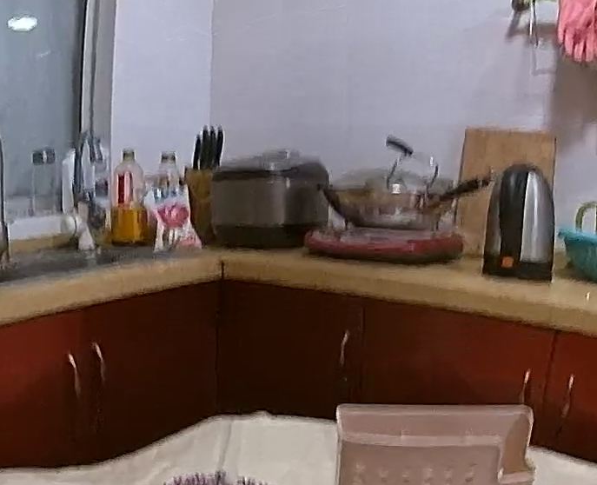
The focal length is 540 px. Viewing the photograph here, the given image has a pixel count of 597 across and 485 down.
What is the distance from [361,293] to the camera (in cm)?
99.0

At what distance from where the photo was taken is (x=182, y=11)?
1.786 metres

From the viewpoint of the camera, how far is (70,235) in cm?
139.7

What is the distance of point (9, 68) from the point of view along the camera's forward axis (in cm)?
145.7

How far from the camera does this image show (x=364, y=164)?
160.2 cm

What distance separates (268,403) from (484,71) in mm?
1054

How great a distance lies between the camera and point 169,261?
3.638 ft

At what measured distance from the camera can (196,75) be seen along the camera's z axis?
1.865 metres

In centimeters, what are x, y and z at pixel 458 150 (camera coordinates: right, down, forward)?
(44.3, -27.0, 143.9)

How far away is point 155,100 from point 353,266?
102.9 cm

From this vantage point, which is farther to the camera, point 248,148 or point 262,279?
point 248,148

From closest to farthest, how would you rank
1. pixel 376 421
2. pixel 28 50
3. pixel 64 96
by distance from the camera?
pixel 376 421, pixel 28 50, pixel 64 96

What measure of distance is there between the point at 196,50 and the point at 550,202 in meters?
1.371

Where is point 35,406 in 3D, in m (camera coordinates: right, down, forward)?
(-0.449, 0.260, 0.793)

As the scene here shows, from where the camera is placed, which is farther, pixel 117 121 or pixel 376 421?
pixel 117 121

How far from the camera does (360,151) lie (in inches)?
63.37

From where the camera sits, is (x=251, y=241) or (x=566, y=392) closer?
(x=566, y=392)

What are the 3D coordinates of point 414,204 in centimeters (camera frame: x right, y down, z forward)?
(25.6, -8.9, 116.6)

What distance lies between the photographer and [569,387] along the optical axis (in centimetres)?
78.1

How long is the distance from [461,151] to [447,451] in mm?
1167

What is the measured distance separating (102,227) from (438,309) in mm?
950

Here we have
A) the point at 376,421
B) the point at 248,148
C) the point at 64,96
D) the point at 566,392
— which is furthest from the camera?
the point at 248,148

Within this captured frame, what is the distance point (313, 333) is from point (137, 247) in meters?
0.574
